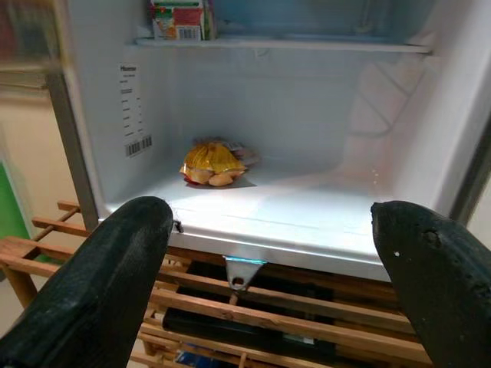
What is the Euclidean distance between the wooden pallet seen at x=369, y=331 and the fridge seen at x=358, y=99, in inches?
I'd say 12 inches.
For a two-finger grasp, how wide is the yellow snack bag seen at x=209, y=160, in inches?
Somewhere near 3 inches.
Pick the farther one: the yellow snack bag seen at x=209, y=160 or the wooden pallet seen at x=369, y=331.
The yellow snack bag is the more distant one.
